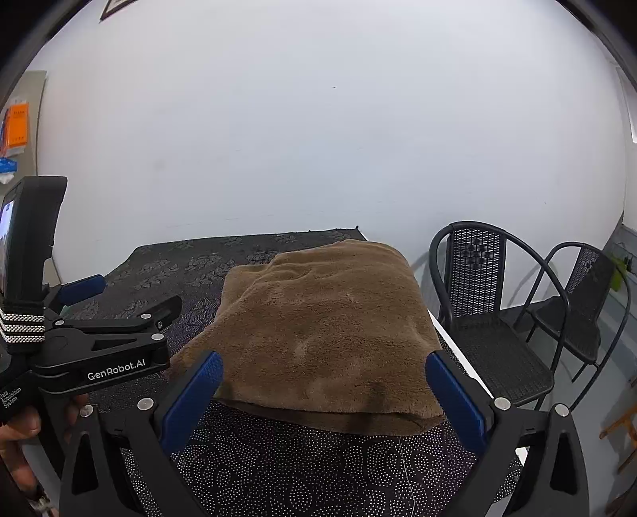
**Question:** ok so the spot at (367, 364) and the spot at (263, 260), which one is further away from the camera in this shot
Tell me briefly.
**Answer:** The spot at (263, 260), by depth.

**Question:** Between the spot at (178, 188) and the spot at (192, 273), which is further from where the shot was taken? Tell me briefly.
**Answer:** Farther: the spot at (178, 188)

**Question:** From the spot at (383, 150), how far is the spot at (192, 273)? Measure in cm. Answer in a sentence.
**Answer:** My estimate is 58.9 cm.

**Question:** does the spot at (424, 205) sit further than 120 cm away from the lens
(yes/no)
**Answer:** No

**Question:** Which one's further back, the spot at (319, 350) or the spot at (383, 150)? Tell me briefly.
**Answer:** Farther: the spot at (383, 150)

